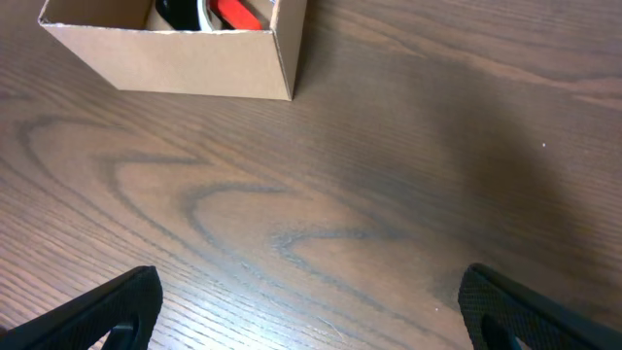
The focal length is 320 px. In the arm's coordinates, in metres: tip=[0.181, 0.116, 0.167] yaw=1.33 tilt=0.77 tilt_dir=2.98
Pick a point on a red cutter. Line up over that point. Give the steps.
Red cutter: at (234, 18)
Going straight down, the gripper lands at: (324, 285)
Gap right in the image ≈ -0.087 m
Gap up in the image ≈ 0.255 m
Image right, in the arm's axes = (cos(yaw), sin(yaw)) = (cos(1.33), sin(1.33)) = (0.238, 0.971)
Image up, in the arm's axes = (-sin(yaw), cos(yaw)) = (-0.971, 0.238)
Move = gap right · image right + gap up · image up = -0.087 · (0.238, 0.971) + 0.255 · (-0.971, 0.238) = (-0.268, -0.024) m
Target = tip + move = (0.181, 0.116) + (-0.268, -0.024) = (-0.087, 0.092) m
Distance to move = √((-0.268)² + (-0.024)²) = 0.269 m
Lined up before moving (within 0.02 m)? 0.269 ≥ 0.02, so no
